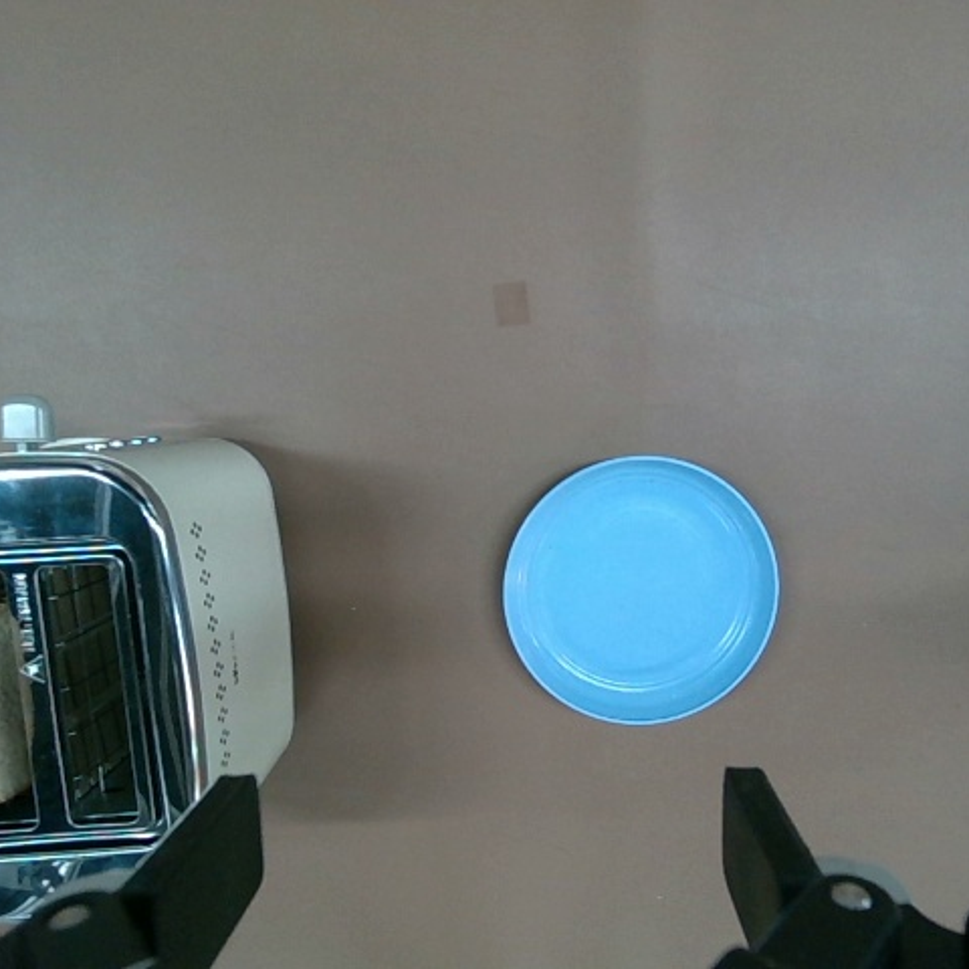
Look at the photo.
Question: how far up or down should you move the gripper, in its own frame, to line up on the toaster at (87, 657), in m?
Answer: down: 0.050

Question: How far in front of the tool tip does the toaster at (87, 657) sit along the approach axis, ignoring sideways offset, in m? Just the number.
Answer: 0.255

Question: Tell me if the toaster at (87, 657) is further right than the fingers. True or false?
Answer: false

